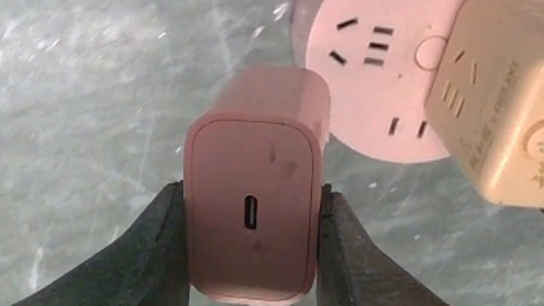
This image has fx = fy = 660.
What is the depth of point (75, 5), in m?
0.249
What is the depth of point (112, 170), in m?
0.289
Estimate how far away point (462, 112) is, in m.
0.230
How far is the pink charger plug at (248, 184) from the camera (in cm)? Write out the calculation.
Physical size ≈ 2.7 cm
Edge pixels: (183, 178), (320, 191)
Apparent size = √((320 − 183)² + (191 − 178)²) = 138 px
Depth = focal length × physical size ÷ apparent size = 660 × 2.7 ÷ 138 = 12.9 cm
